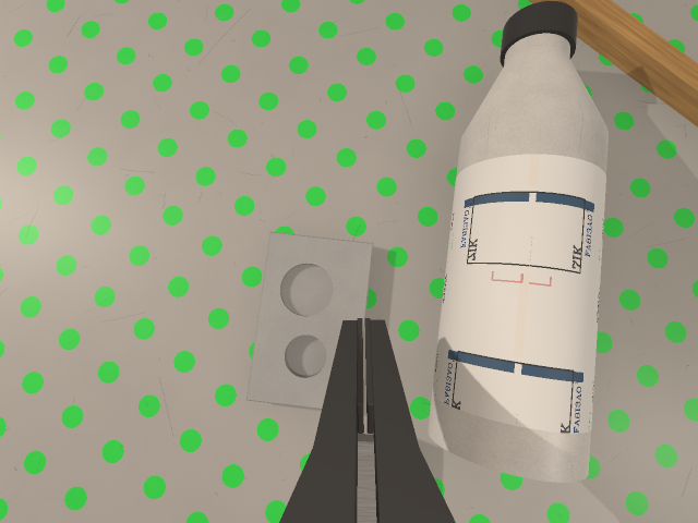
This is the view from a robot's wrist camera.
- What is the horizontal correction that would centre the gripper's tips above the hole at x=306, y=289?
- Roughly 3 cm.
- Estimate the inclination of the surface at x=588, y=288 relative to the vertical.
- Roughly 59°.
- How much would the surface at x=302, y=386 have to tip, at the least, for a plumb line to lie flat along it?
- Roughly 90°.
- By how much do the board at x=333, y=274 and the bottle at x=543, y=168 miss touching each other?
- Roughly 3 cm.
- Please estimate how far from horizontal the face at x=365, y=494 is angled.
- Roughly 0°.
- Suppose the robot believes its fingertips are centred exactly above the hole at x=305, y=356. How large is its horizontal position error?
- Roughly 3 cm.
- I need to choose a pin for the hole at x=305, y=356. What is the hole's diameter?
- Roughly 2 cm.
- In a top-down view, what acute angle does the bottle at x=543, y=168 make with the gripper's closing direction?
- Roughly 81°.
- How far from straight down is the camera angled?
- Roughly 7°.
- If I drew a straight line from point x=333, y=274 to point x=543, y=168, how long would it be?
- Roughly 9 cm.
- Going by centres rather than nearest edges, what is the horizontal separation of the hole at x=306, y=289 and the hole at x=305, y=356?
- Roughly 3 cm.
